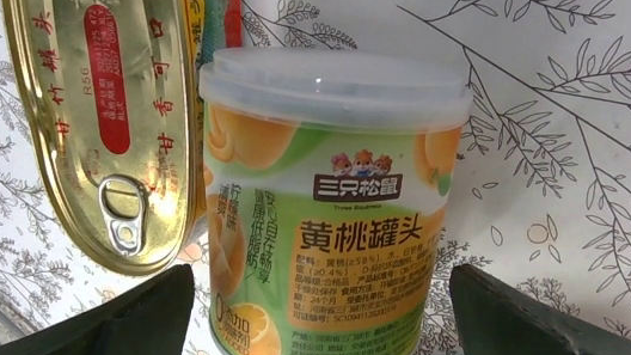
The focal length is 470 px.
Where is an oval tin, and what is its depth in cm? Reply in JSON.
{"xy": [103, 20], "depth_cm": 15.2}
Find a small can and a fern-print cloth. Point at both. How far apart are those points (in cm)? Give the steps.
Small can: at (329, 146), depth ≈ 10.4 cm
Fern-print cloth: at (571, 30), depth ≈ 14.2 cm
Gap across the image ≈ 8.5 cm
Depth gap = 14.2 − 10.4 = 3.8 cm
Straight-line distance = √(gap across the image² + depth gap²) = √(8.5² + 3.8²) = 9.3 cm
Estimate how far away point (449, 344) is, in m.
0.196
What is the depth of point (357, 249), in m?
0.116
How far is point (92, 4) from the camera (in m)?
0.151
